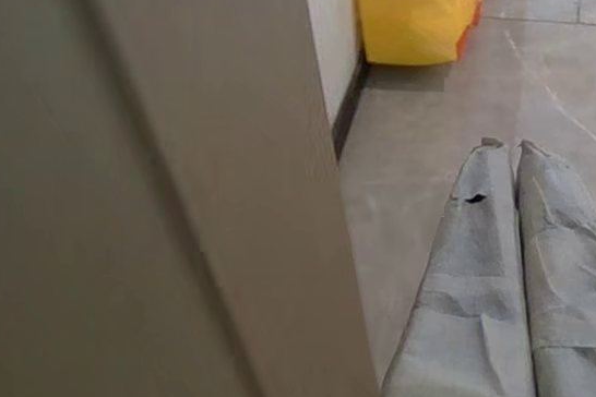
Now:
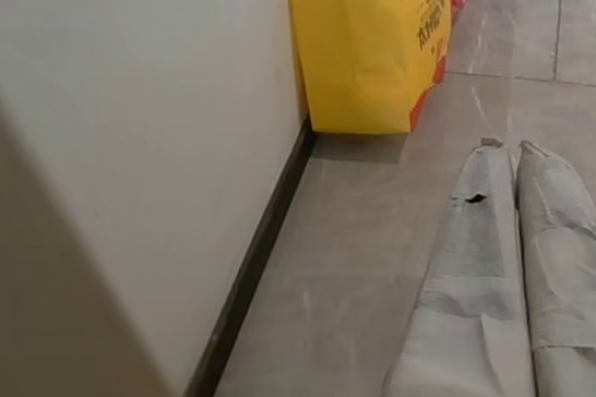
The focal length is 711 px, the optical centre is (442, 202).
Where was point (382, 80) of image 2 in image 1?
[432, 11]
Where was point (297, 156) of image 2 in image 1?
[354, 85]
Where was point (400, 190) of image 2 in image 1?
[447, 113]
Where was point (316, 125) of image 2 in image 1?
[370, 58]
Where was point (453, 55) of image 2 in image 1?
[487, 2]
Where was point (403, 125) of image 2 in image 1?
[450, 54]
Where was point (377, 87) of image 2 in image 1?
[427, 18]
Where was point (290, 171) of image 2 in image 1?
[349, 98]
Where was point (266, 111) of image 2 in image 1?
[333, 38]
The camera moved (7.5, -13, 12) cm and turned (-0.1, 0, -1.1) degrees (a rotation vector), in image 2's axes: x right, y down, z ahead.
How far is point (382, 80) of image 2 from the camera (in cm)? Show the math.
In image 1: (432, 11)
Lens distortion: small
With the camera's turn undone = (432, 11) rotated by (0.1, 0, 1.1) degrees = (436, 10)
Parallax in y = 10 - 80 = -70 px
Pixels from centre = 10 - 202 = -192 px
Depth = (focal length * move down - pixels from centre * move ahead) / parallax = (711 * (-13) - (-192) * 12) / (-70) = (-9243 - (-2304)) / (-70) = -6939 / (-70) = 99.1 cm
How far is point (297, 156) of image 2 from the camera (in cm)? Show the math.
In image 1: (354, 85)
Lens distortion: small
With the camera's turn undone = (354, 85) rotated by (0.1, 0, 1.1) degrees = (356, 82)
Parallax in y = 82 - 156 = -74 px
Pixels from centre = 82 - 202 = -120 px
Depth = (focal length * move down - pixels from centre * move ahead) / parallax = (711 * (-13) - (-120) * 12) / (-74) = (-9243 - (-1440)) / (-74) = -7803 / (-74) = 105.4 cm
